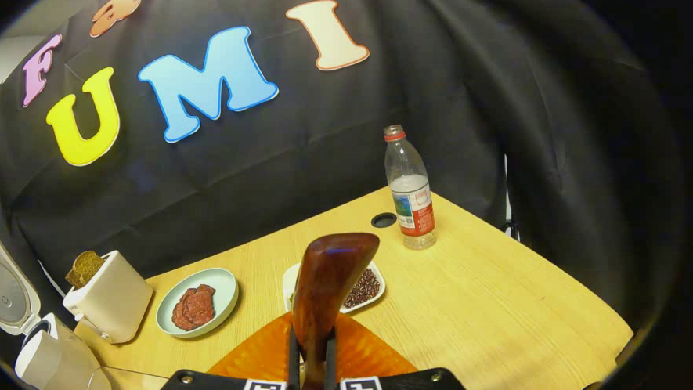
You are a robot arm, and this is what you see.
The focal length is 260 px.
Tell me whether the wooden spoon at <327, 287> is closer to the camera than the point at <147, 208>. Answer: Yes.
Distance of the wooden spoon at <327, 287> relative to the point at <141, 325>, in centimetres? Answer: It's about 60.6 cm.
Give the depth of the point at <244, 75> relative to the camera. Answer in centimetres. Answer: Roughly 58.5 cm.
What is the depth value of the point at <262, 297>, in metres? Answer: About 0.389 m from the camera.
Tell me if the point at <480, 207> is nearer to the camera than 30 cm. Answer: No.
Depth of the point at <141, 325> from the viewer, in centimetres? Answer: 35.8 cm from the camera.
